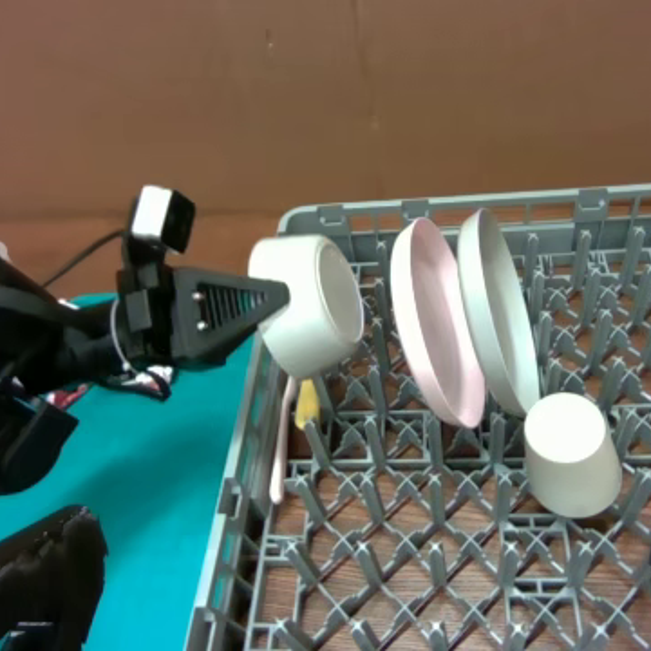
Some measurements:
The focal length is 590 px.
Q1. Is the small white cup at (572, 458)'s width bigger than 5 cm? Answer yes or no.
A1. yes

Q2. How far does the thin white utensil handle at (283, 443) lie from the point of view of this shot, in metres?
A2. 0.538 m, roughly.

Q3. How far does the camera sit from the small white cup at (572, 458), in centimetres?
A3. Depth: 41.3 cm.

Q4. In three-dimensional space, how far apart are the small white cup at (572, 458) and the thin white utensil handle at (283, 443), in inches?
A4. Straight line: 10.1 in.

